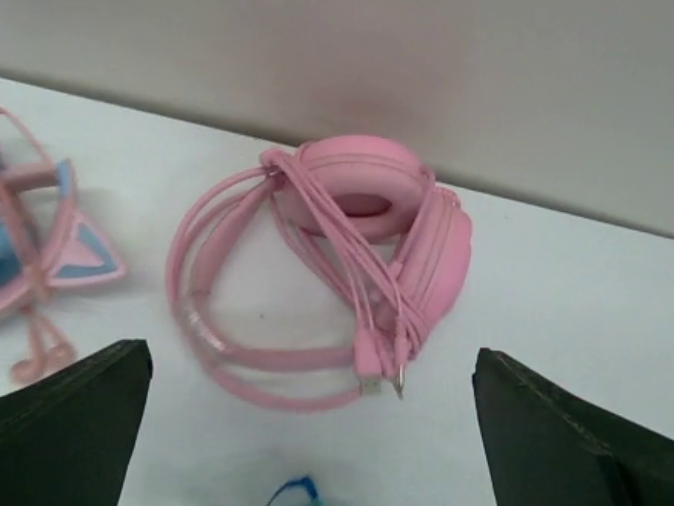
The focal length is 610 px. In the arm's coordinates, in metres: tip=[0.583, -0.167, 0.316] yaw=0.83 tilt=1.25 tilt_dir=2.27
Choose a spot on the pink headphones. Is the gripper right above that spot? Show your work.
Pink headphones: pixel (371, 194)
Spot straight below the gripper: (165, 449)
Error right in the picture ~ 0.109 m
Error up in the picture ~ 0.166 m
Picture right, in the arm's axes = (cos(yaw), sin(yaw)) = (cos(0.83), sin(0.83)) = (0.675, 0.738)
Picture up, in the arm's axes = (-sin(yaw), cos(yaw)) = (-0.738, 0.675)
Move = error right * picture right + error up * picture up = 0.109 * (0.675, 0.738) + 0.166 * (-0.738, 0.675) = (-0.049, 0.192) m
Goal = tip + move = (0.583, -0.167) + (-0.049, 0.192) = (0.534, 0.025) m
Length of the move = sqrt((-0.049)**2 + 0.192**2) = 0.198 m
Lined up (within 0.02 m)? 0.198 >= 0.02, so no
